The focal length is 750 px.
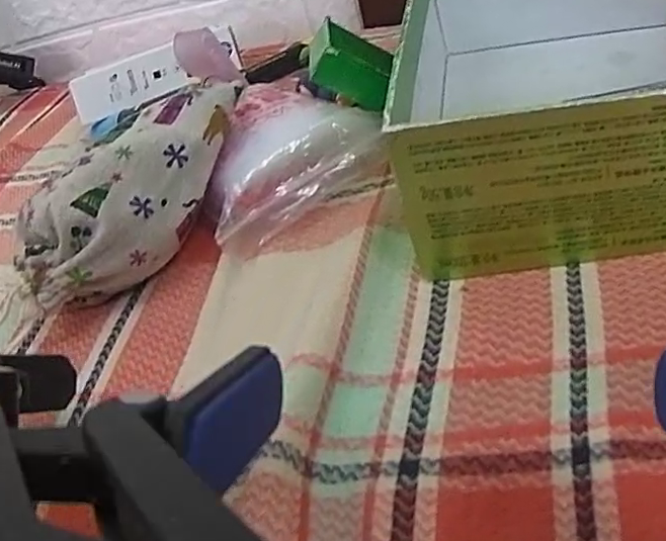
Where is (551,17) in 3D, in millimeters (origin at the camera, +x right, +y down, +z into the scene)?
(125, -147, 408)

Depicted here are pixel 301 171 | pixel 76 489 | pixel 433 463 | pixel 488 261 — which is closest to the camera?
pixel 76 489

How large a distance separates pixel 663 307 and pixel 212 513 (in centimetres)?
20.9

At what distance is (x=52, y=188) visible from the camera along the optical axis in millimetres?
322

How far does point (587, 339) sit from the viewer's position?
0.240 m

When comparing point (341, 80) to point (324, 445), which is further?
point (341, 80)

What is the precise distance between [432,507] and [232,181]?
18.7 centimetres

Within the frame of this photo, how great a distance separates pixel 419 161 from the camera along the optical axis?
9.96 inches

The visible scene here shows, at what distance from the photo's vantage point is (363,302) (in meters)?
0.285

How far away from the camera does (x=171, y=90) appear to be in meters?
0.475

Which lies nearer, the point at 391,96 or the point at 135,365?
the point at 391,96

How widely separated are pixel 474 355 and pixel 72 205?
17.8 centimetres

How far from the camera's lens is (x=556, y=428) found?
21.6 centimetres

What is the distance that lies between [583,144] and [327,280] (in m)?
0.116

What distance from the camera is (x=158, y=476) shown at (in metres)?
0.080

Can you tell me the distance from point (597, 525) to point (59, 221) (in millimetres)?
238

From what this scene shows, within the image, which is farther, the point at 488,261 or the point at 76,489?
the point at 488,261

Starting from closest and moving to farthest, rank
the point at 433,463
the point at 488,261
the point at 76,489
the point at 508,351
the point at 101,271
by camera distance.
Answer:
1. the point at 76,489
2. the point at 433,463
3. the point at 508,351
4. the point at 488,261
5. the point at 101,271

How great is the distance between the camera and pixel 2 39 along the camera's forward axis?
25.52 inches

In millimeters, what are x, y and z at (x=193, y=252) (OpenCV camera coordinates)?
(-65, -8, 349)

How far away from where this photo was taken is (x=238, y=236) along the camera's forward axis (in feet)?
1.138

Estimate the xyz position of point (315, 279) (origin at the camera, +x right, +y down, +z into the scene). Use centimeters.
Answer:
(-0.7, 0.4, 30.6)

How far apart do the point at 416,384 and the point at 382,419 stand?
0.018m
